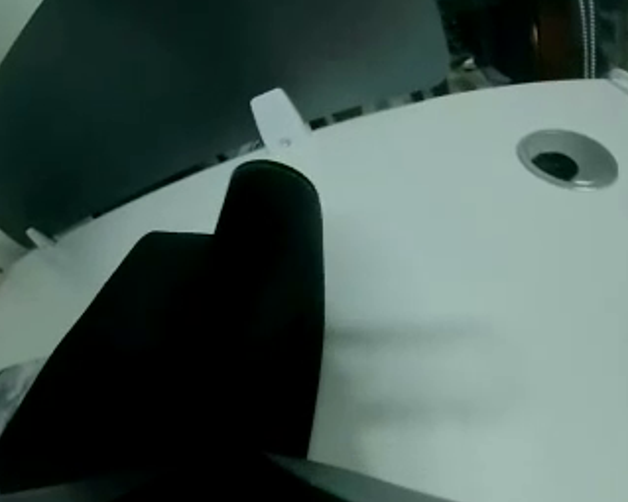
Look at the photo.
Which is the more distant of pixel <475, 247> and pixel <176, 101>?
Pixel <176, 101>
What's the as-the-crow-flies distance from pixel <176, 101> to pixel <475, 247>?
30.2 cm
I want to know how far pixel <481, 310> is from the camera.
15.5 cm
